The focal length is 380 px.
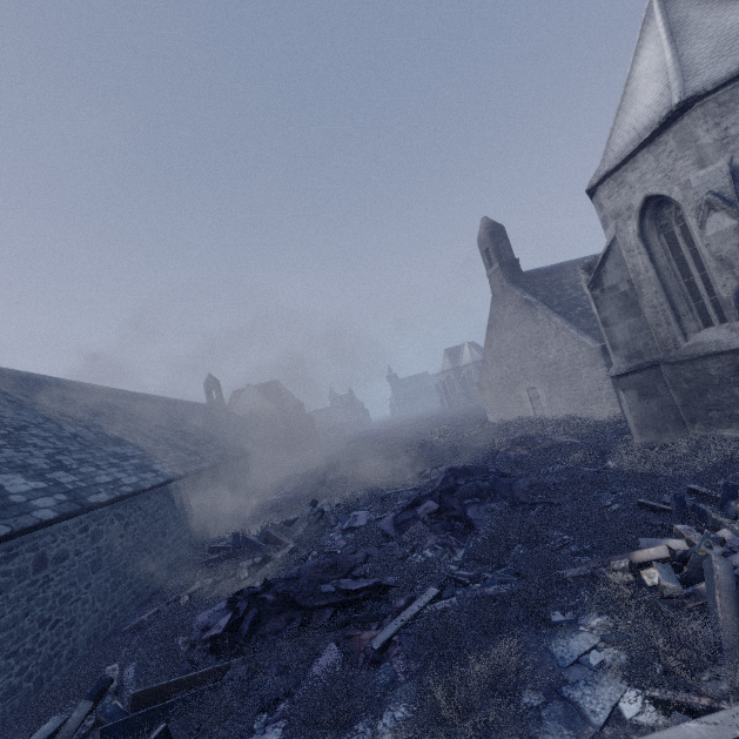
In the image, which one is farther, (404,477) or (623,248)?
(404,477)

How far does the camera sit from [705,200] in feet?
23.8

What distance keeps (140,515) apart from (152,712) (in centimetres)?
785

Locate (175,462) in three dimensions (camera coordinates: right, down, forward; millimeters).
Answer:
(-7788, 3730, 15165)

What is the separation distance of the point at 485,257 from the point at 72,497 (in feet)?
76.5

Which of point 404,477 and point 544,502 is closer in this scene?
point 544,502

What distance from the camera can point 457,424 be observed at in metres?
35.5

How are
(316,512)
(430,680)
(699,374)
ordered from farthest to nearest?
1. (316,512)
2. (699,374)
3. (430,680)

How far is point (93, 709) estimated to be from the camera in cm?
505

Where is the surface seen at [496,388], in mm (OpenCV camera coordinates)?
(9069, 1342, 26822)

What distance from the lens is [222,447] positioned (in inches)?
904

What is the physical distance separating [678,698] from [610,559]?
206 centimetres

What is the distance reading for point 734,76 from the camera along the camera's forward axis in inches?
295

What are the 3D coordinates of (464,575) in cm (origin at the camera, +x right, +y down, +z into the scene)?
(155, 334, 611)

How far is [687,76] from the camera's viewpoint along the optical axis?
8357mm

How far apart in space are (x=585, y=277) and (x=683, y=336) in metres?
2.78

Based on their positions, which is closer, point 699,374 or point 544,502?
point 544,502

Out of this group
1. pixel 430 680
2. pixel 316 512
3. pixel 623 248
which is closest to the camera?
pixel 430 680

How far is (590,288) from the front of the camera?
34.6 feet

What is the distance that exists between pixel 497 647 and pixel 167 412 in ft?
87.5

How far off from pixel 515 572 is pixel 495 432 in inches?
706

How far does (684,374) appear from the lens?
9369 mm

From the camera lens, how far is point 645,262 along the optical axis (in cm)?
978
